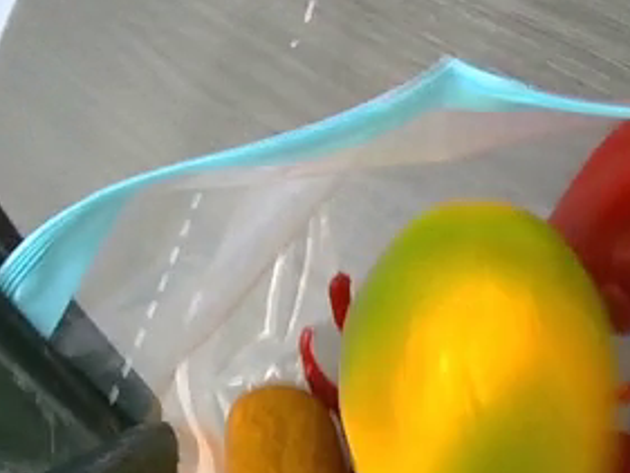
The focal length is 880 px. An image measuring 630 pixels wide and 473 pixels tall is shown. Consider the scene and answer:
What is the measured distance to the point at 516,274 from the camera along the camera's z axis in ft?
0.599

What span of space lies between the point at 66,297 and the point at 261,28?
1.114ft

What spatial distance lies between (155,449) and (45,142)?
1.527 ft

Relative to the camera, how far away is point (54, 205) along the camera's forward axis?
559 mm

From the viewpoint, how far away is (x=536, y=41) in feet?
1.197

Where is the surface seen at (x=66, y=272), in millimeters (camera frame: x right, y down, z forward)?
(-41, 6, 153)

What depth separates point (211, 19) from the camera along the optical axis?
49.7cm

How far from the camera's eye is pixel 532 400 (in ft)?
0.572

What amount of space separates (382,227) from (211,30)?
0.168 meters

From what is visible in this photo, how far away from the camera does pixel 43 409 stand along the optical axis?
0.497ft

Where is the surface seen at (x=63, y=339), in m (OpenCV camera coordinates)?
(-0.041, 0.017, 0.151)

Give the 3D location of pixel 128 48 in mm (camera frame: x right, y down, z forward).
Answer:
(-104, -106, 539)

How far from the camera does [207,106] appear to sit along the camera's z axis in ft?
1.597

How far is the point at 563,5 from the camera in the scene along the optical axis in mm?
360

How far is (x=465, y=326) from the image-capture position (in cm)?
17.8

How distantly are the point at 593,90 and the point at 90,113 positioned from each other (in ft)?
1.043
